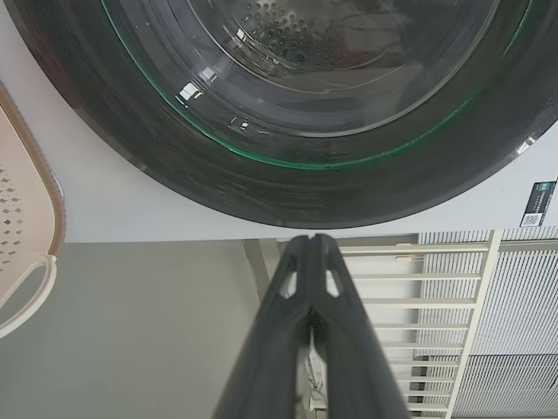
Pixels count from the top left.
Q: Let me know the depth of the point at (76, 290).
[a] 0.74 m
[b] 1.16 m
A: a
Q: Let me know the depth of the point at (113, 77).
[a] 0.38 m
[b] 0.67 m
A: a
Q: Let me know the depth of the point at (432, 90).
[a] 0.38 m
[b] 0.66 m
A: a
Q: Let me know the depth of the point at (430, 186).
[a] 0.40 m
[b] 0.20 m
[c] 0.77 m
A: a
